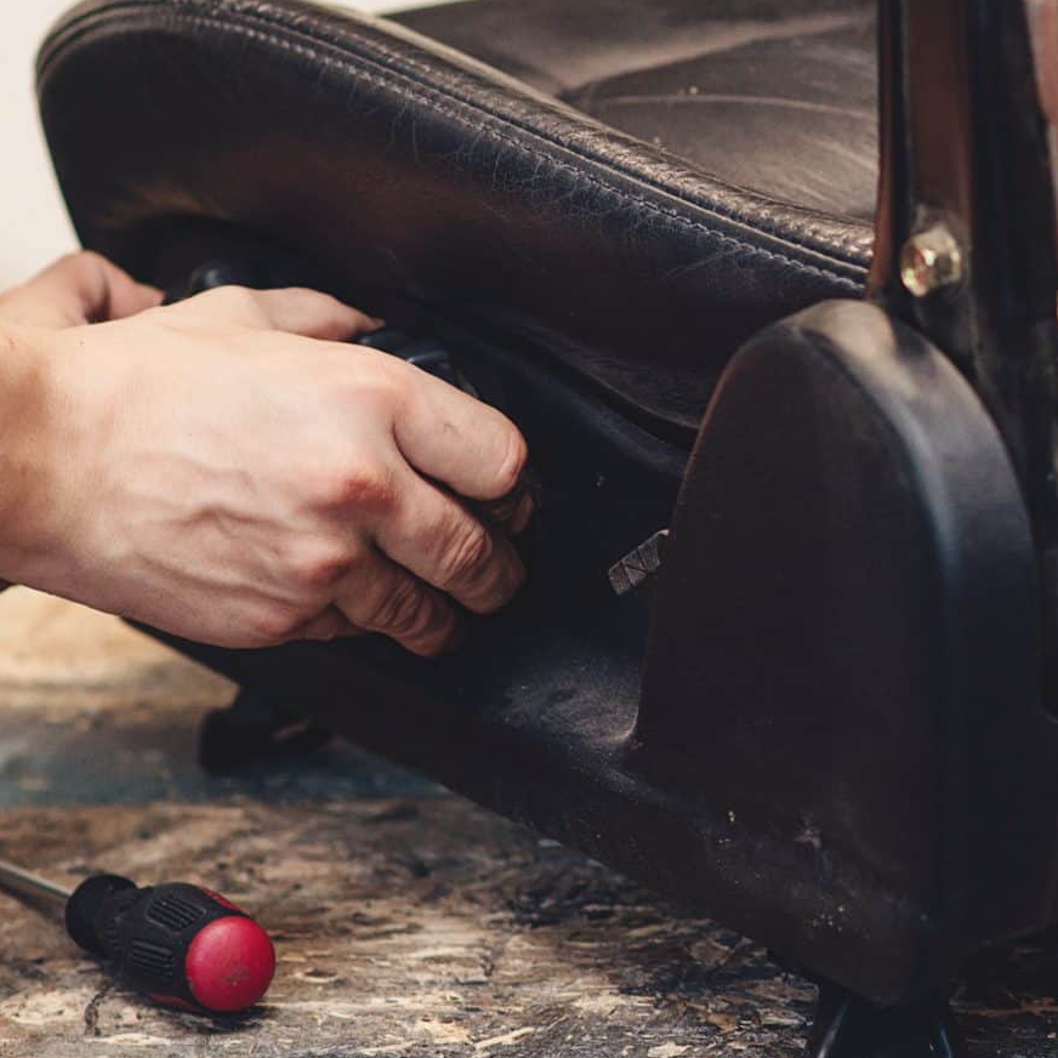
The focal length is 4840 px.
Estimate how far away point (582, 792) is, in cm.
120.3
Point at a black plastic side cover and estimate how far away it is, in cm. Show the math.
Pixel: (877, 657)
Opposite edges: (796, 316), (951, 980)
Apparent span = √((951 - 796)² + (980 - 316)²) = 682 px
True span ≈ 15.6 cm
Depth = focal length · true span / apparent span = 4840 · 15.6 / 682 = 110.7 cm
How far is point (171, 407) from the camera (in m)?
1.205
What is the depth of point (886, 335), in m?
1.098
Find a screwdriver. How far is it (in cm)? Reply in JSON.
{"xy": [153, 933], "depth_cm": 124.9}
